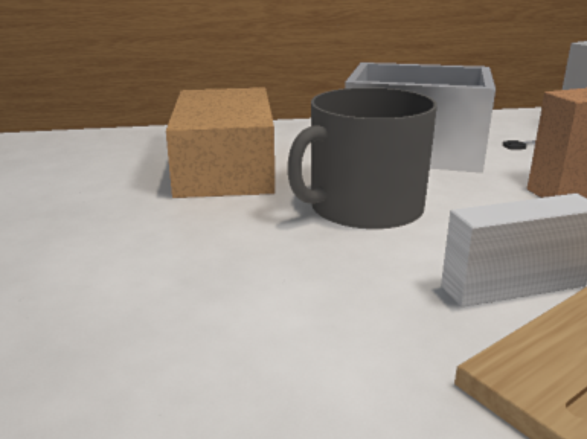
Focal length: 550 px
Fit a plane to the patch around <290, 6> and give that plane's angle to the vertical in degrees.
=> 0
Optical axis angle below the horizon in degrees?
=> 27
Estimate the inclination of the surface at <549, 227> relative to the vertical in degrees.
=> 0
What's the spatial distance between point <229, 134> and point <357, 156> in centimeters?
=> 11
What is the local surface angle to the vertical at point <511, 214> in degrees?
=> 88
